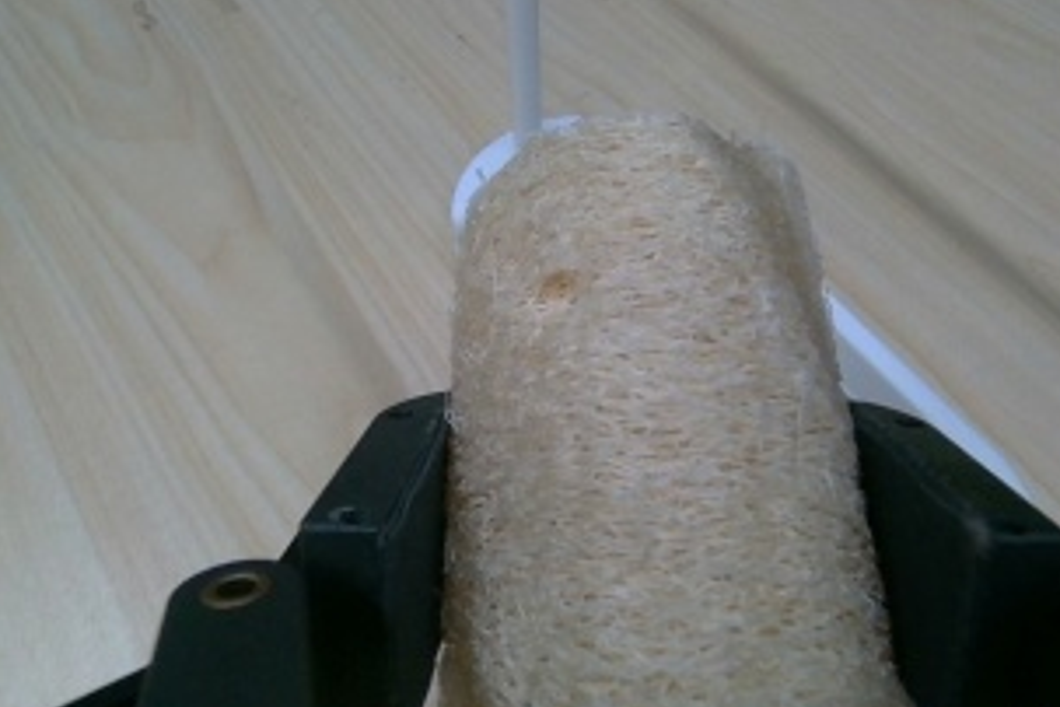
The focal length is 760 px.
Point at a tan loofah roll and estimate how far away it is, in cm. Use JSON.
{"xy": [669, 684], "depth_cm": 6.8}
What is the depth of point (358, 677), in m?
0.07
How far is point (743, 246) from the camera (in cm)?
8.5
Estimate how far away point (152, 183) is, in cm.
21.5
